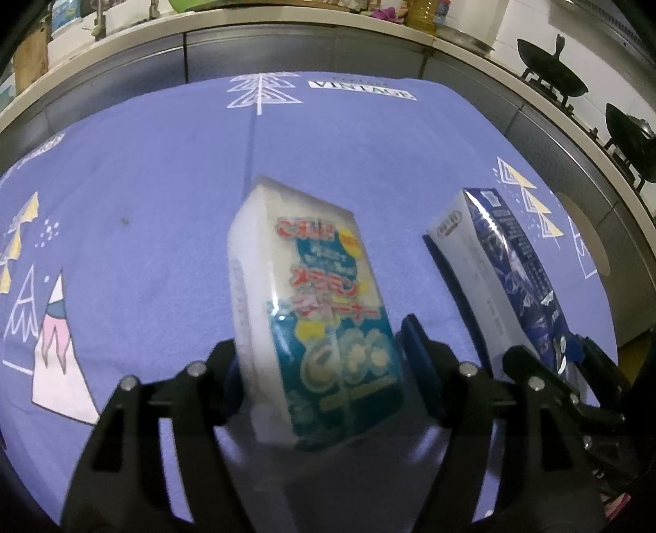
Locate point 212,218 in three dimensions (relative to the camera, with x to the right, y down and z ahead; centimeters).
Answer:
(-7.7, -2.6, 14.8)

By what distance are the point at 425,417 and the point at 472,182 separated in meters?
0.222

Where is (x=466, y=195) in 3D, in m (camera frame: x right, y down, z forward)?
(0.077, -0.037, 0.128)

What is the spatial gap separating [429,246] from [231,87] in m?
0.323

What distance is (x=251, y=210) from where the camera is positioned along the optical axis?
3.68 inches

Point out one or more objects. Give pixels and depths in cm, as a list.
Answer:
- wrapped white sponge pack (312, 312): 8.2 cm

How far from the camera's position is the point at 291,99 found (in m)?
0.256

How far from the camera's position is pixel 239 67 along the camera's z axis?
0.436 meters

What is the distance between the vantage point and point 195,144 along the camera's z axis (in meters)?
0.187

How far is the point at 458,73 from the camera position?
0.568 meters

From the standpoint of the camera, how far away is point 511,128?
51.7 cm

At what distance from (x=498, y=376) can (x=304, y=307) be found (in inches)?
4.94

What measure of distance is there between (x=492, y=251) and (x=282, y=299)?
0.366 feet

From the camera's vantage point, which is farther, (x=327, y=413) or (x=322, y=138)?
(x=322, y=138)

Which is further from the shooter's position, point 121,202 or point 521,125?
point 521,125

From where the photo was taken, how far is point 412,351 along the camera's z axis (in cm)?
10.1

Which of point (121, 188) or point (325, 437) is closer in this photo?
point (325, 437)

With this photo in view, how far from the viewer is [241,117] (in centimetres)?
21.9
